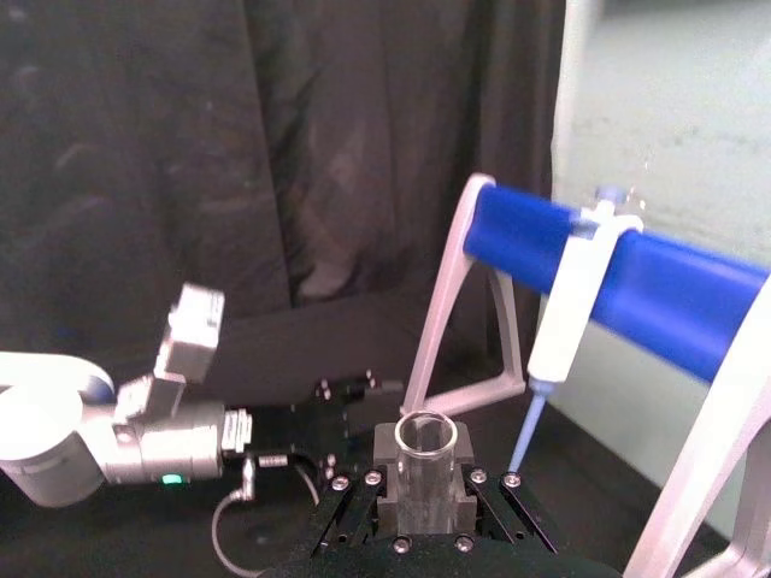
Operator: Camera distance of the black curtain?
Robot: 70.0 centimetres
